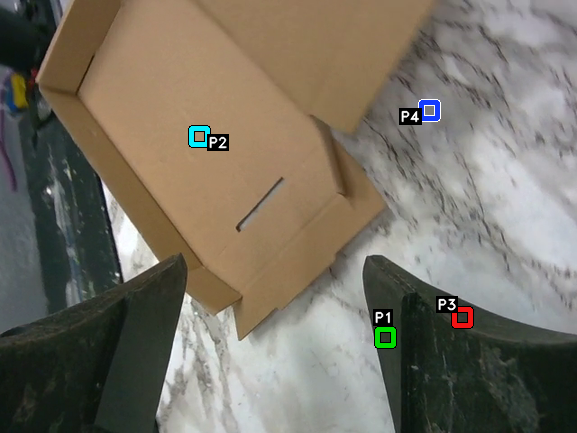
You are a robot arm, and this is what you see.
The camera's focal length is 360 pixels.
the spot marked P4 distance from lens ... 7.4 inches
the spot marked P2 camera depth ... 9.6 inches
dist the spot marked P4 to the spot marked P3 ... 5.4 inches
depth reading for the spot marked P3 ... 3.2 inches
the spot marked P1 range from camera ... 4.7 inches
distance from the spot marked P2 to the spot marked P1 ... 7.2 inches
